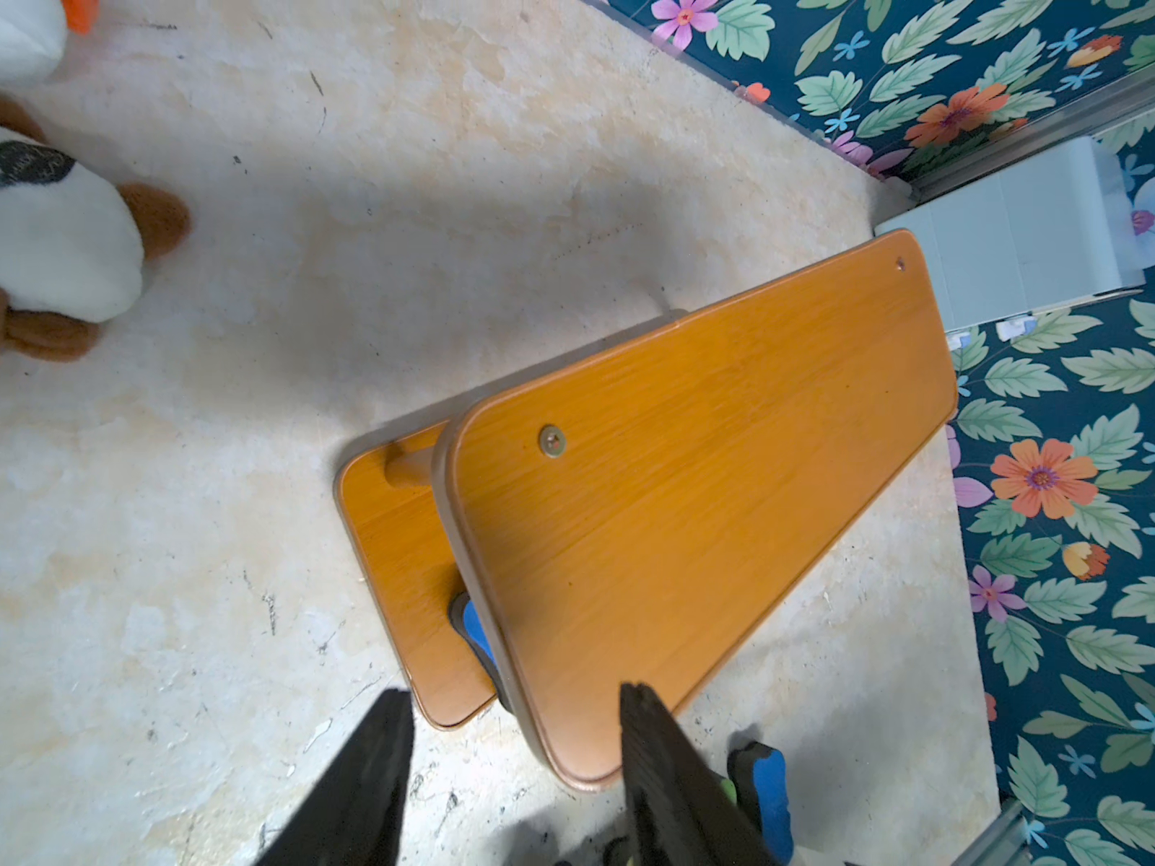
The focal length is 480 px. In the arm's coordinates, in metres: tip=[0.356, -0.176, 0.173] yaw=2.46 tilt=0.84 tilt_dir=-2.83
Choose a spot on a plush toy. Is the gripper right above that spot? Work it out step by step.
Plush toy: pixel (6, 245)
Where the gripper would land: (349, 613)
Gap right in the picture ≈ -0.125 m
Gap up in the picture ≈ 0.120 m
Picture right, in the arm's axes = (cos(yaw), sin(yaw)) = (cos(2.46), sin(2.46)) = (-0.777, 0.630)
Picture up, in the arm's axes = (-sin(yaw), cos(yaw)) = (-0.630, -0.777)
Move = gap right · picture right + gap up · picture up = -0.125 · (-0.777, 0.630) + 0.120 · (-0.630, -0.777) = (0.022, -0.172) m
Target = tip + move = (0.356, -0.176) + (0.022, -0.172) = (0.378, -0.348) m
Distance to move = √(0.022² + (-0.172)²) = 0.173 m
Lined up (within 0.02 m)? 0.173 ≥ 0.02, so no
